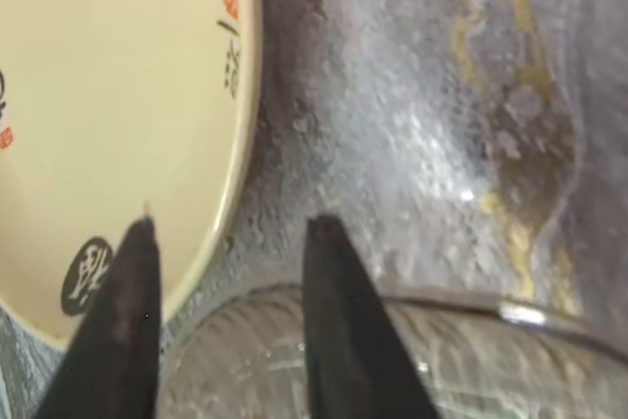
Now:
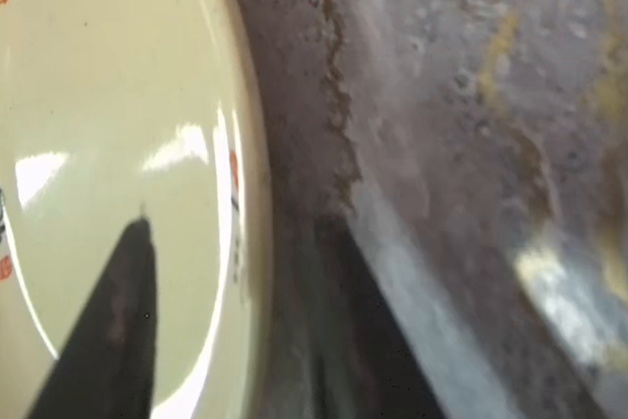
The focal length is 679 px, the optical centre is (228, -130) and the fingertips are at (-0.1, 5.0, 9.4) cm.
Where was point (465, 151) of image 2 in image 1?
out of view
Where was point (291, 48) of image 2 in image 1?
out of view
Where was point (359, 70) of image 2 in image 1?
out of view
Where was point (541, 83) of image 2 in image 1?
out of view
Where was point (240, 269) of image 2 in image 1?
[232, 76]
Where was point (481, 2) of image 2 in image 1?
out of view
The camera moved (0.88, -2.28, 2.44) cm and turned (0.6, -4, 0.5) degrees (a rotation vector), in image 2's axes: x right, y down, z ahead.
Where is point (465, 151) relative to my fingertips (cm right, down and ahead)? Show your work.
Same point in image 1: out of view, so can't triangulate
Depth ~ 9.6 cm
Right of the camera ~ 3.4 cm
Down from the camera ~ 3.7 cm
From the fingertips = (right, down, depth) - fingertips = (3.4, 3.7, 9.6) - (-0.1, 5.0, 9.4) = (3.5, -1.3, 0.2) cm
Is that point where the fingertips would close? maybe
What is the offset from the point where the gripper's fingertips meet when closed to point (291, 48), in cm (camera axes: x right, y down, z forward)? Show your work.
Same point in image 1: out of view, so can't triangulate
Depth ~ 12.2 cm
Right of the camera ~ 1.1 cm
Down from the camera ~ 3.0 cm
From the fingertips = (right, down, depth) - fingertips = (1.1, 3.0, 12.2) - (-0.1, 5.0, 9.4) = (1.2, -2.0, 2.8) cm
Is that point where the fingertips would close? no
